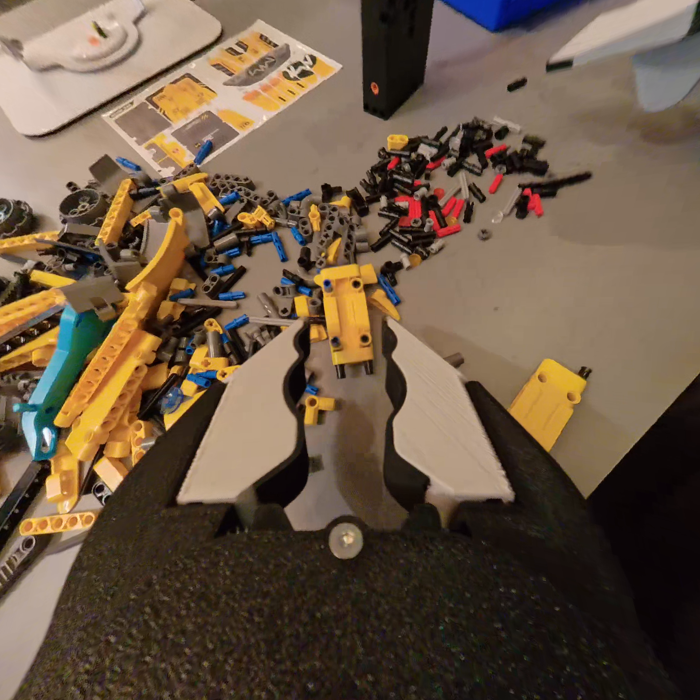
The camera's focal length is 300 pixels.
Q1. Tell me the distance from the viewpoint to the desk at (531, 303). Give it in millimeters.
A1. about 183mm

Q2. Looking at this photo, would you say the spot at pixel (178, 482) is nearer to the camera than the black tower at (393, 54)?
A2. yes

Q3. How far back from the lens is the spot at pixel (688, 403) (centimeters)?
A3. about 18.7cm

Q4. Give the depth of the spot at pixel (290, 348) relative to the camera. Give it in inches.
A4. about 4.3in

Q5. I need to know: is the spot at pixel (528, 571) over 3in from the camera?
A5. no

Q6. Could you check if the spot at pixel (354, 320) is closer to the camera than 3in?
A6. no

